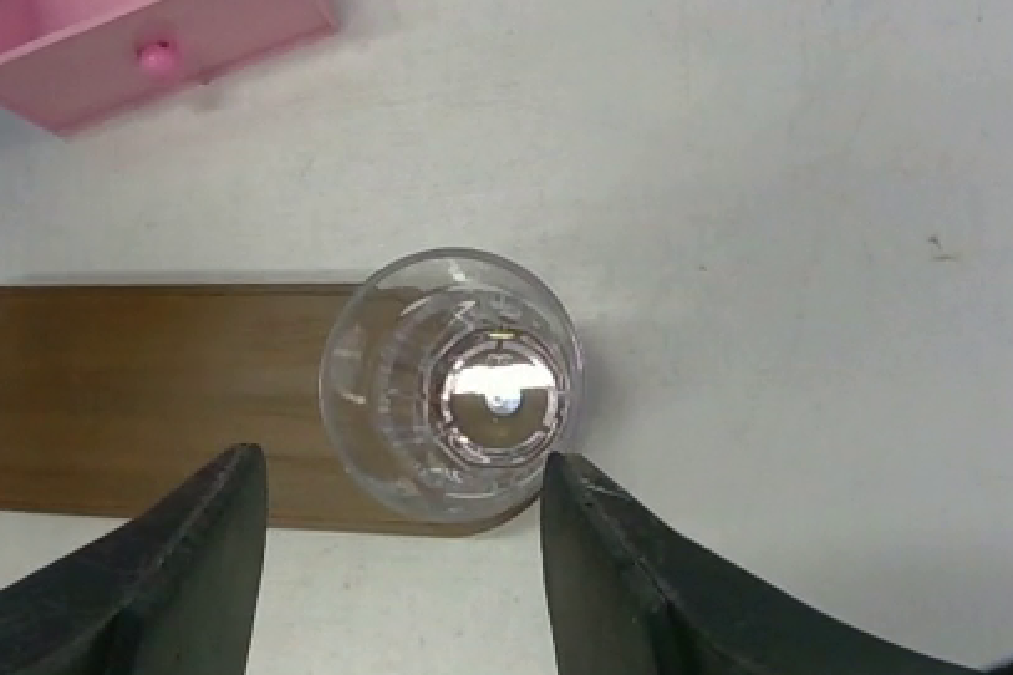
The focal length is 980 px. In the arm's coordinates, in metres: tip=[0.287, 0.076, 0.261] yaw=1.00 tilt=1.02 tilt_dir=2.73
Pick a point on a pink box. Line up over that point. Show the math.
Pink box: at (70, 36)
Spot straight below the gripper: (563, 471)
Gap right in the picture: about -0.187 m
Gap up in the picture: about 0.173 m
Picture right, in the arm's axes = (cos(yaw), sin(yaw)) = (cos(1.00), sin(1.00)) = (0.540, 0.841)
Picture up, in the arm's axes = (-sin(yaw), cos(yaw)) = (-0.841, 0.540)
Move = gap right * picture right + gap up * picture up = -0.187 * (0.540, 0.841) + 0.173 * (-0.841, 0.540) = (-0.246, -0.064) m
New position = tip + move = (0.287, 0.076) + (-0.246, -0.064) = (0.041, 0.012) m
Length of the move = sqrt((-0.246)^2 + (-0.064)^2) = 0.254 m
Lined up before moving (within 0.02 m)? 0.254 >= 0.02, so no
